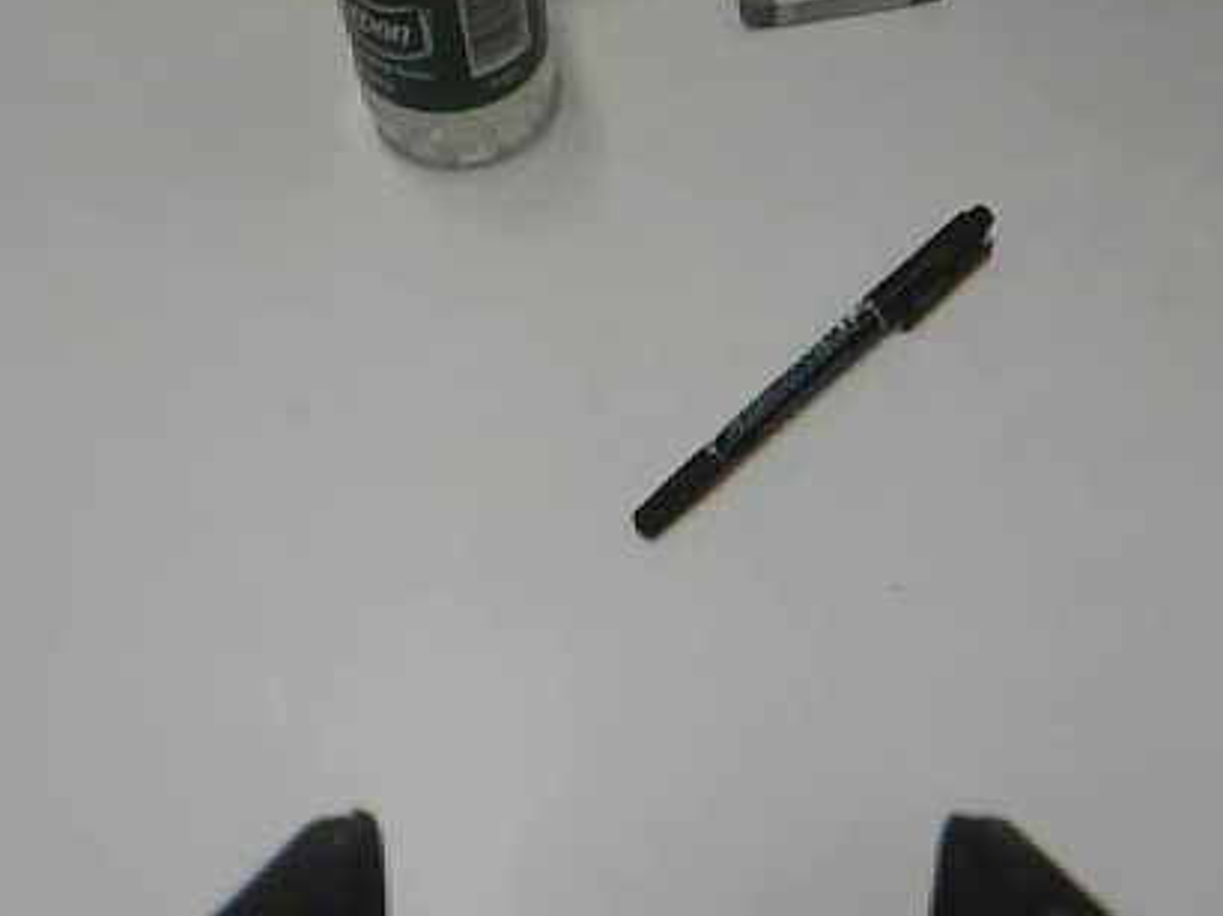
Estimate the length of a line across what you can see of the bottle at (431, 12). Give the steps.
Real size ≈ 5.5 cm
Opposite edges: (343, 22), (544, 0)
Size in pixels = √((544 − 343)² + (22 − 0)²) = 202 px
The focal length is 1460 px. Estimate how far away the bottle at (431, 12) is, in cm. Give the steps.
Distance from the camera = focal length × real size ÷ size in pixels = 1460 × 5.5 ÷ 202 = 39.8 cm
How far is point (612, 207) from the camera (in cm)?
42.8
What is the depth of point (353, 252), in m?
0.424
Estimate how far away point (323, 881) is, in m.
0.103
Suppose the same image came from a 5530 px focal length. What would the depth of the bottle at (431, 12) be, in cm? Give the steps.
Distance from the camera = focal length × real size ÷ size in pixels = 5530 × 5.5 ÷ 202 = 150.6 cm
